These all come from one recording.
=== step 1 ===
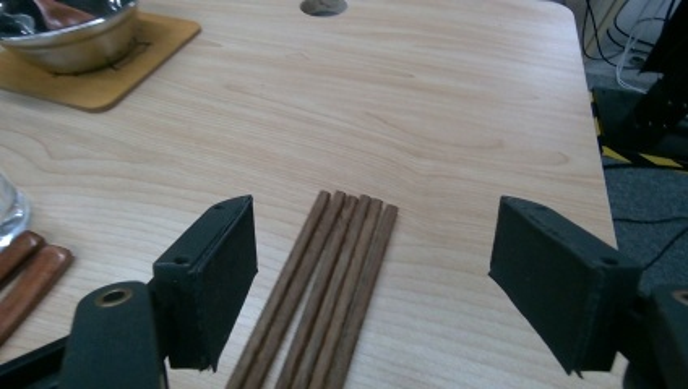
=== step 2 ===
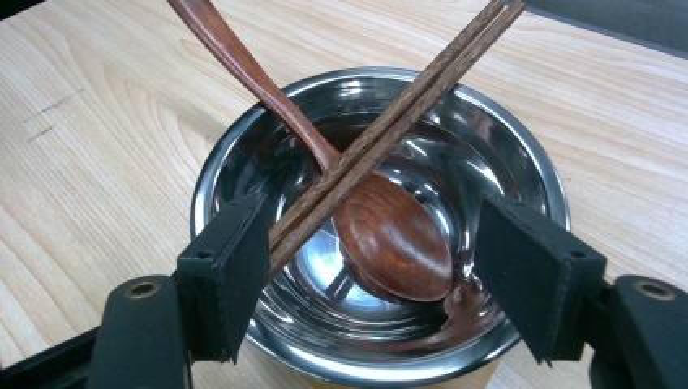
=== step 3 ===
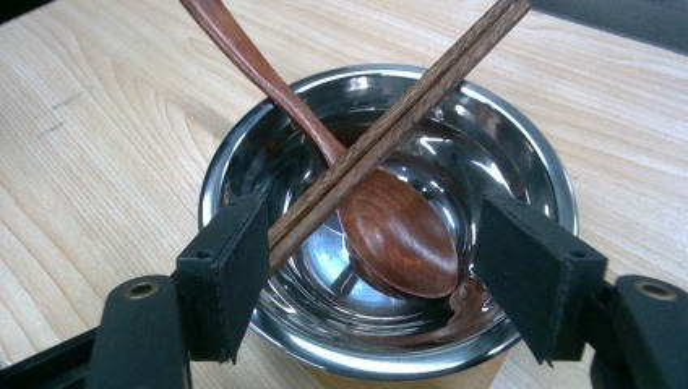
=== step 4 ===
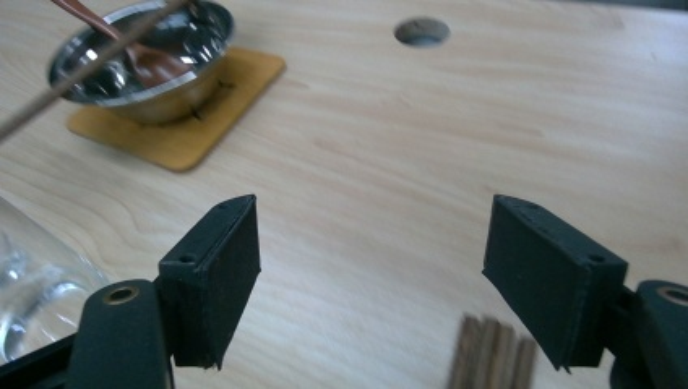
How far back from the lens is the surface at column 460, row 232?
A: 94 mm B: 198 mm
B
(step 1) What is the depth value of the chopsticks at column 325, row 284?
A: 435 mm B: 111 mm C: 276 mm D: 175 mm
D
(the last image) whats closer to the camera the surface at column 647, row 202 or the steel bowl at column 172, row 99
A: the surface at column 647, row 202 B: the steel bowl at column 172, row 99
A
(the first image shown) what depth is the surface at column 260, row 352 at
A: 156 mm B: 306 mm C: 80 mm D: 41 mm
A
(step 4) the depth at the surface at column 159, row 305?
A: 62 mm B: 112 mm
A
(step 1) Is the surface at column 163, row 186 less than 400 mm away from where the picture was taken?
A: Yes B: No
A
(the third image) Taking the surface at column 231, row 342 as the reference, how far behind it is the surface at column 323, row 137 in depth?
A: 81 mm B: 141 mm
A
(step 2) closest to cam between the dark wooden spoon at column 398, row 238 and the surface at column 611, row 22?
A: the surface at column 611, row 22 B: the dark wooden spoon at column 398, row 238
B
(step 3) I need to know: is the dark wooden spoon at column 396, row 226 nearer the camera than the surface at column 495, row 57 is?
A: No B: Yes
B
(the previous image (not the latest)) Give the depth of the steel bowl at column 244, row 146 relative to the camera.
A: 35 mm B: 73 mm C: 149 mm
C
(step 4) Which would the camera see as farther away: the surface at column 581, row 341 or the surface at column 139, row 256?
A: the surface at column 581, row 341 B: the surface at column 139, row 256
B
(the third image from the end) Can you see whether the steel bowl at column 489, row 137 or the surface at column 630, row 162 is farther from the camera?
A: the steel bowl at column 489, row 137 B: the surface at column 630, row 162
B
